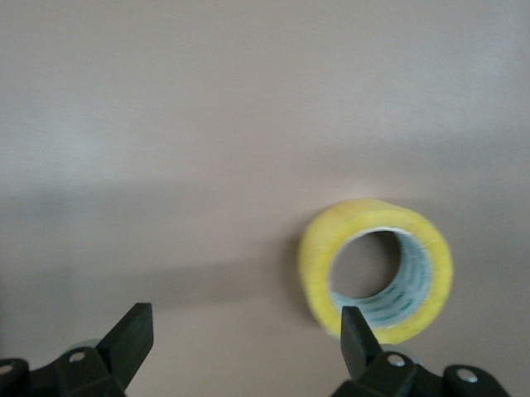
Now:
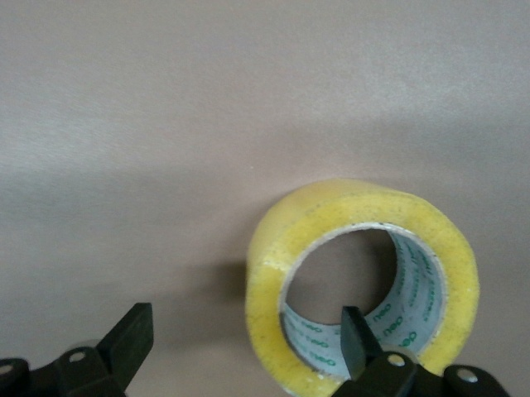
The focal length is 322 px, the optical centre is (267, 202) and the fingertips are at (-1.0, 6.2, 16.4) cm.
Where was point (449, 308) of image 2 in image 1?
[433, 282]
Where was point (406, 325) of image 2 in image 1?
[406, 296]
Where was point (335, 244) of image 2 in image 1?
[360, 240]
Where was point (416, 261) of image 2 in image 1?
[412, 253]
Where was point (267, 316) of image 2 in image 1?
[318, 295]
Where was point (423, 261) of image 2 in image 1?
[417, 253]
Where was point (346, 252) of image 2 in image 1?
[366, 247]
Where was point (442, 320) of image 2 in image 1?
[429, 290]
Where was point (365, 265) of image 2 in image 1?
[379, 255]
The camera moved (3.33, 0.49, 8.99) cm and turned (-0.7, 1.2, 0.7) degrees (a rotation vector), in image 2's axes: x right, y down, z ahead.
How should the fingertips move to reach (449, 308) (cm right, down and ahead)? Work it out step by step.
In image 1: (433, 282)
Lens distortion: small
Without the rotation = (433, 282) rotated by (0.7, -1.2, -0.7) degrees = (425, 275)
Shift in y = 275 − 308 = -33 px
Pixels from centre = 275 − 202 = 73 px
Depth = (focal length × move down − pixels from centre × move ahead) / shift = (322 × 0.49 − 73 × 8.99) / (-33) = (157.78 − 656.27) / (-33) = -498.49 / (-33) = 15.1 cm
Right of the camera = (x − centre x) × depth / focal length = (449 − 267) × 15.1 / 322 = 8.5 cm
Down from the camera = (y − centre y) × depth / focal length = (308 − 202) × 15.1 / 322 = 5.0 cm
Offset = (right, down, depth) − fingertips = (8.5, 5.0, 15.1) − (-1.0, 6.2, 16.4) = (9.5, -1.2, -1.3) cm
Would closing now pinch that exact spot? no
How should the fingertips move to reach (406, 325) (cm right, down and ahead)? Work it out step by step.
In image 1: (406, 296)
Lens distortion: small
Without the rotation = (406, 296) rotated by (0.7, -1.2, -0.7) degrees = (399, 289)
Shift in y = 289 − 325 = -36 px
Pixels from centre = 289 − 202 = 87 px
Depth = (focal length × move down − pixels from centre × move ahead) / shift = (322 × 0.49 − 87 × 8.99) / (-36) = (157.78 − 782.13) / (-36) = -624.35 / (-36) = 17.3 cm
Right of the camera = (x − centre x) × depth / focal length = (406 − 267) × 17.3 / 322 = 7.5 cm
Down from the camera = (y − centre y) × depth / focal length = (325 − 202) × 17.3 / 322 = 6.6 cm
Offset = (right, down, depth) − fingertips = (7.5, 6.6, 17.3) − (-1.0, 6.2, 16.4) = (8.5, 0.4, 0.9) cm
Would closing now pinch that exact spot? no
